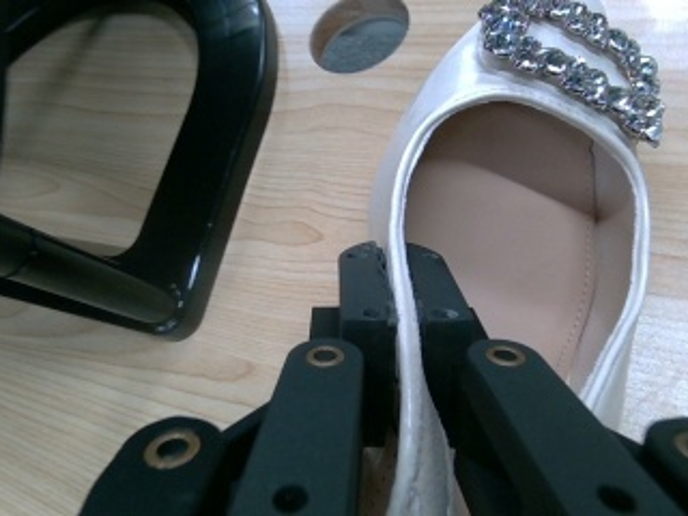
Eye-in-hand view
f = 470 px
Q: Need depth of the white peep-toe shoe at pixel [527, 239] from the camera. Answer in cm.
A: 15.6 centimeters.
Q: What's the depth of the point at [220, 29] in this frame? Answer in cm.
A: 24.0 centimeters.
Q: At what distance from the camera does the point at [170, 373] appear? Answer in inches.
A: 7.7 inches.
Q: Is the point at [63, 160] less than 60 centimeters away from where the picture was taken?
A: Yes.
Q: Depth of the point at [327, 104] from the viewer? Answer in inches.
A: 8.4 inches.
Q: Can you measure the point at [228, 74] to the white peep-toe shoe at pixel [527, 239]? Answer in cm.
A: 16.0 centimeters.
